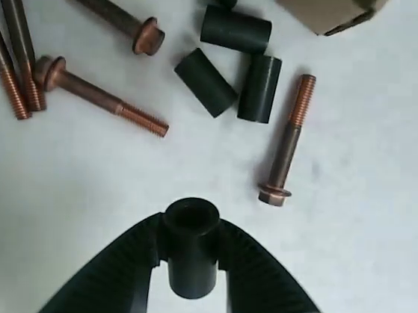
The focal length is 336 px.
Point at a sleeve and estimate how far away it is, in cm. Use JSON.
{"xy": [190, 261], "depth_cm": 12.2}
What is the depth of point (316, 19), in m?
0.169
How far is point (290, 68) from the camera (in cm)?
18.7
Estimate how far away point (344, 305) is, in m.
0.224
